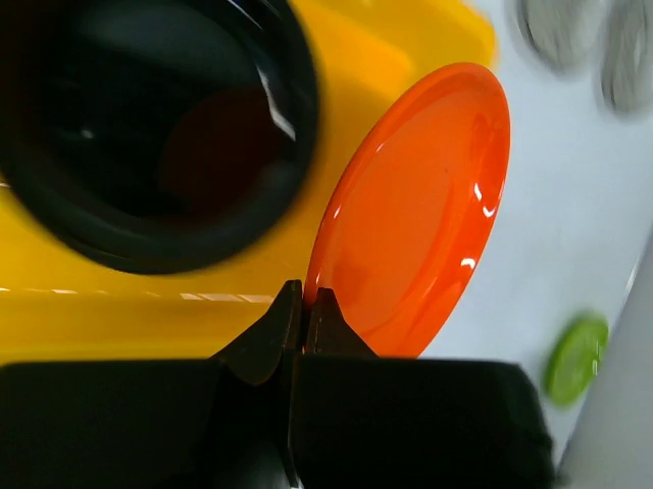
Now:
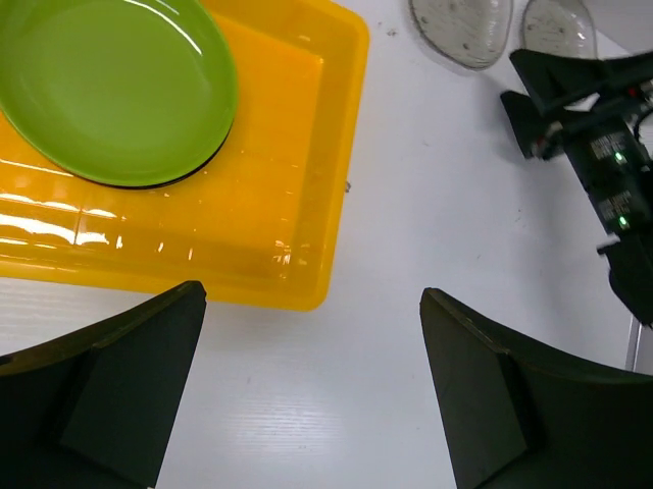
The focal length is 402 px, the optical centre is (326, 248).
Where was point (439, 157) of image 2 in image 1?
hidden
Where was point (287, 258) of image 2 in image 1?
hidden
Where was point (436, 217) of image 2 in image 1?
hidden
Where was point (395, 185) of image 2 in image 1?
hidden
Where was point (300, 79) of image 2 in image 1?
[371, 76]
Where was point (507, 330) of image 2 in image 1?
on the gripper
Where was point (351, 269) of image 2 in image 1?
hidden
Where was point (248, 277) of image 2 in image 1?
hidden
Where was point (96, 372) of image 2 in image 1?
on the gripper
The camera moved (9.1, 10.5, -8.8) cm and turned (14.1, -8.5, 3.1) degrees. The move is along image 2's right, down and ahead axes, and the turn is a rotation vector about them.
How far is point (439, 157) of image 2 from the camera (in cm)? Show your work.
Match in image 1: hidden, so can't triangulate
Depth ≈ 44.6 cm
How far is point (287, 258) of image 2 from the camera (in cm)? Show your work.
Match in image 1: hidden, so can't triangulate
Depth ≈ 37.1 cm
